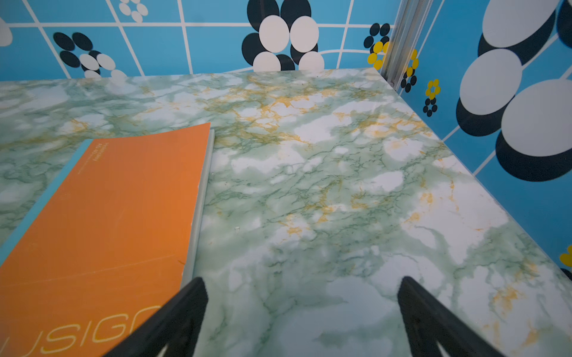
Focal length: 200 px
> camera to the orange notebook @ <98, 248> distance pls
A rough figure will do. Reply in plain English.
The orange notebook @ <98, 248> lies at roughly 16 cm from the camera.
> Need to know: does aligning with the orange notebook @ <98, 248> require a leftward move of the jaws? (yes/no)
yes
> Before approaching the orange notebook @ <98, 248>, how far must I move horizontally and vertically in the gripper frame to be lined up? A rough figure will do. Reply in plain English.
To center the orange notebook @ <98, 248> on the tool axis, the gripper moves 16 cm to the left and 3 cm down.
